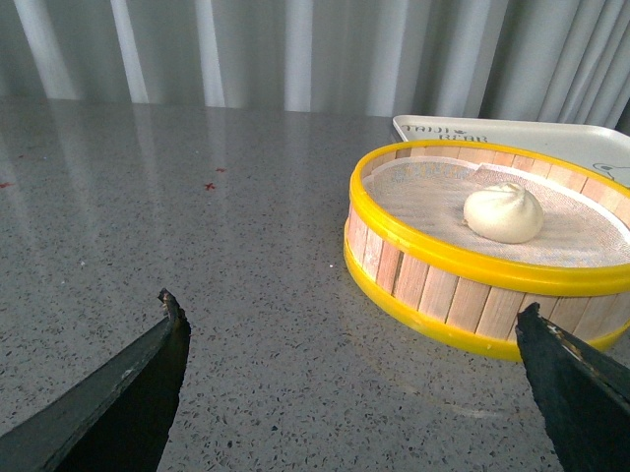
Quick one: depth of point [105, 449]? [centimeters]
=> Maybe 6.7 cm.
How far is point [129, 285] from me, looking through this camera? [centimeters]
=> Its depth is about 27.9 cm.
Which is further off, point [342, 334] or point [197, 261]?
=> Point [197, 261], it's more distant.
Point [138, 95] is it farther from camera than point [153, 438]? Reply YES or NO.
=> YES.
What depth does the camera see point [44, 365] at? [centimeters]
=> 21.8 cm.
